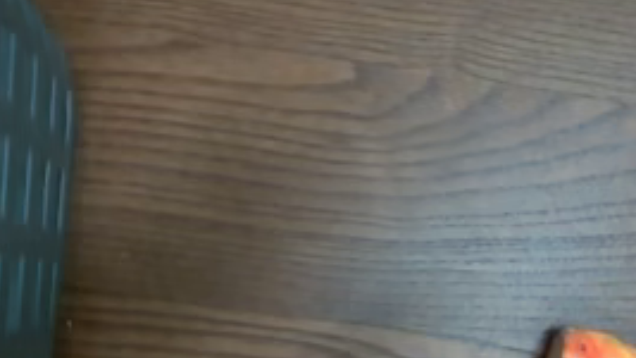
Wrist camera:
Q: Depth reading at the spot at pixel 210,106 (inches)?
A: 14.7 inches
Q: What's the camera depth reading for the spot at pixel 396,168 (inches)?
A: 14.4 inches
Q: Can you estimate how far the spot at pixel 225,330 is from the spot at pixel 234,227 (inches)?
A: 1.9 inches
